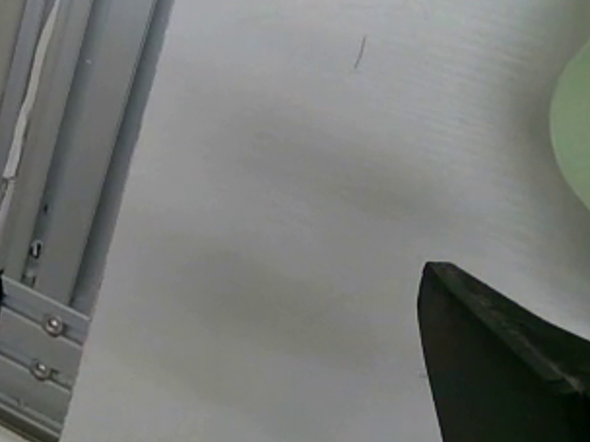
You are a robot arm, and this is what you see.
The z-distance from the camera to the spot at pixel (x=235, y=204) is 33.3 cm.
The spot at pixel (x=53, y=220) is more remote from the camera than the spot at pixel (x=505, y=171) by 7.4 cm.
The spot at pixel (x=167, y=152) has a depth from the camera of 33.2 cm.
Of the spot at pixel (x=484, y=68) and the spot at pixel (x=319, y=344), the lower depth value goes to the spot at pixel (x=484, y=68).
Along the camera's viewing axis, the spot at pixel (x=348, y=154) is 31.5 cm out.
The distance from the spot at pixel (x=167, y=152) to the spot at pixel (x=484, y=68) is 13.6 cm.
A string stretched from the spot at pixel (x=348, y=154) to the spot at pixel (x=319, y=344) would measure 8.8 cm.
